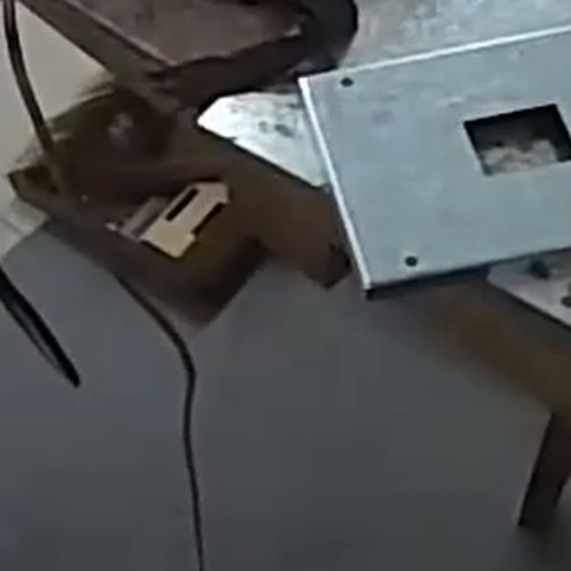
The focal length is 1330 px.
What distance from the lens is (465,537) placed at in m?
1.181

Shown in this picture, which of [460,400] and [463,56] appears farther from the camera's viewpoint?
[460,400]

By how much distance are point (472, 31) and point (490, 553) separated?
2.017ft

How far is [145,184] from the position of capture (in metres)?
1.560

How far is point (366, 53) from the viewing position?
69.3 centimetres

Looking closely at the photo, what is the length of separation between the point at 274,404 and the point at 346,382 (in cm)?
6.8

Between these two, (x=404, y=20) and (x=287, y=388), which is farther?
(x=287, y=388)

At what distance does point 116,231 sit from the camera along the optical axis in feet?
4.727

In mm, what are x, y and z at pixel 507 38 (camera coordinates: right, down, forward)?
(111, -124, 698)

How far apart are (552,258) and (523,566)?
637 millimetres

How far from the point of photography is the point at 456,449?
118.1 centimetres

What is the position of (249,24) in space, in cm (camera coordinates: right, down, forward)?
(-1.9, -13.5, 70.6)

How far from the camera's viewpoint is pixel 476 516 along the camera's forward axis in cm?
118.6

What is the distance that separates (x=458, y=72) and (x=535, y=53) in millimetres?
40

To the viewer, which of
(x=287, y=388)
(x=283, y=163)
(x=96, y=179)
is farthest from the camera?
(x=96, y=179)

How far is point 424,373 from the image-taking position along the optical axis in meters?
1.164

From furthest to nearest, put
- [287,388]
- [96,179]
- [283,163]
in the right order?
1. [96,179]
2. [287,388]
3. [283,163]

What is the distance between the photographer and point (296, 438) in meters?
1.136

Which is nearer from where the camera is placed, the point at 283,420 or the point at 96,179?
the point at 283,420

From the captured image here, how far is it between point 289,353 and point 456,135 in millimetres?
512

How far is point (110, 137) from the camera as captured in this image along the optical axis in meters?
1.577

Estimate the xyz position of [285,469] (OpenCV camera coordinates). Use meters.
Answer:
(0.000, 0.157, 1.136)

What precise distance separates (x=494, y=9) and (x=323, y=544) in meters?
0.575
